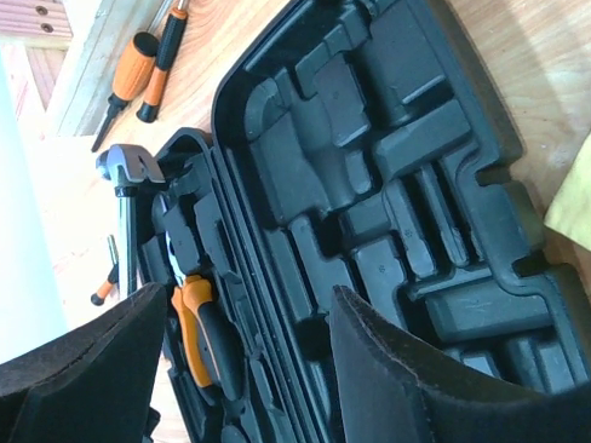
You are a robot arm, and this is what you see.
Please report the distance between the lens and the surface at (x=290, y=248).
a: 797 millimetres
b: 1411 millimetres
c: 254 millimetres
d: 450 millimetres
c

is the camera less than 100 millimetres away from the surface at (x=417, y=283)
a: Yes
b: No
b

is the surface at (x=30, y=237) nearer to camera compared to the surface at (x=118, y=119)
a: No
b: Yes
a

